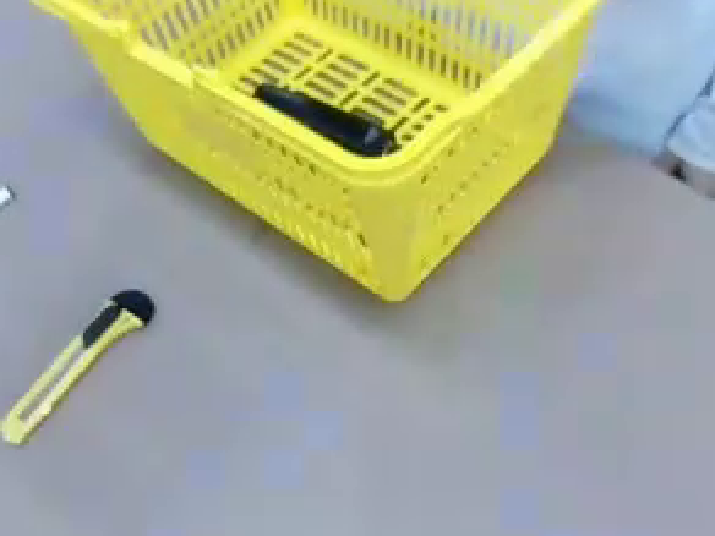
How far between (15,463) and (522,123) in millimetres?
412

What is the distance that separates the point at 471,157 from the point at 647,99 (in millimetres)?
365

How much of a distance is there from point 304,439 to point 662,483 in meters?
0.232

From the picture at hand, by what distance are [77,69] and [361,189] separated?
1.472 feet

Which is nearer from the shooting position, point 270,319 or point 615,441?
point 615,441

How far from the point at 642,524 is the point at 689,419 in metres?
0.080

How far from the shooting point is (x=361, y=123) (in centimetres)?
65.5

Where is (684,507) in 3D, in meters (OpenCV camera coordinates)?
(0.205, 0.145, 0.516)

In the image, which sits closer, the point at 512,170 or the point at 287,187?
the point at 287,187

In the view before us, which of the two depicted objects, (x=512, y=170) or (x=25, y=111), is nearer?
(x=512, y=170)

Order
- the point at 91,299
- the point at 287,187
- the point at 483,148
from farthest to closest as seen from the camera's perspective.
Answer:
the point at 91,299
the point at 287,187
the point at 483,148

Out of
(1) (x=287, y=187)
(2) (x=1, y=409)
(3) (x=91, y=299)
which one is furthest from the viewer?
(3) (x=91, y=299)

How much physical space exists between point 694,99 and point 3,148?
0.643 m

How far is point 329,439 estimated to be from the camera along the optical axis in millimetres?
567

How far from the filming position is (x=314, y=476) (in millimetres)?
554

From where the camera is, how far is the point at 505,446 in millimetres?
552

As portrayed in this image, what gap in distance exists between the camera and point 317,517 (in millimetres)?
538

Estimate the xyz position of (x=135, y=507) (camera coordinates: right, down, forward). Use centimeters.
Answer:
(-14.4, 15.5, 55.3)

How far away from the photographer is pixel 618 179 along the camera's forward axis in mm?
662

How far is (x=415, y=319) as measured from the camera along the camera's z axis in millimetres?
612

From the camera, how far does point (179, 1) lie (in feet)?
2.282

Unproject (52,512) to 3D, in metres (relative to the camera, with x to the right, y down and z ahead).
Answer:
(-0.204, 0.162, 0.556)

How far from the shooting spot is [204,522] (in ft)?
1.778
